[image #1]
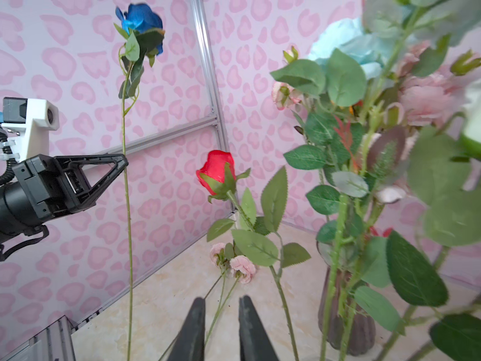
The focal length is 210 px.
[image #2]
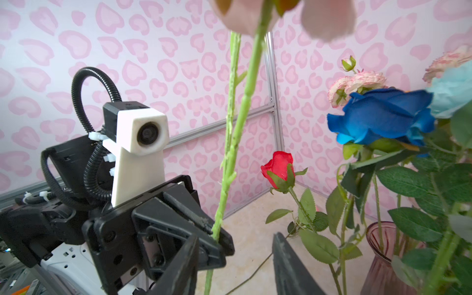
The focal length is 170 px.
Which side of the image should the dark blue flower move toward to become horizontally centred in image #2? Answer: left
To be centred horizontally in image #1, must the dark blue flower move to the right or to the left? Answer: right
